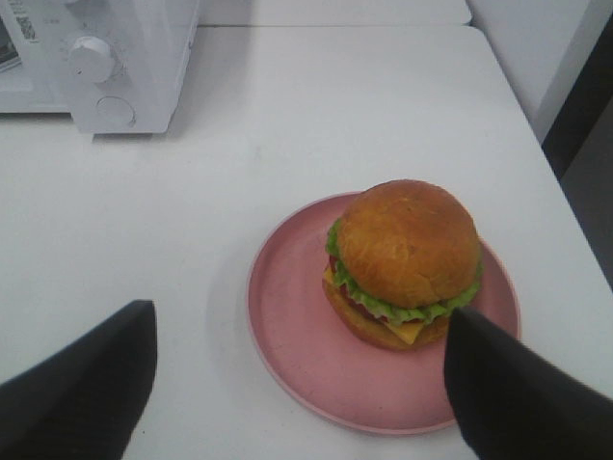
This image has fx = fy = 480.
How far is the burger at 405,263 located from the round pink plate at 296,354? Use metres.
0.111
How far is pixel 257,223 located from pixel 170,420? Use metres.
0.180
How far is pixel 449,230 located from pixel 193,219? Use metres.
0.239
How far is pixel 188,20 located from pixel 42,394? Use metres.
0.594
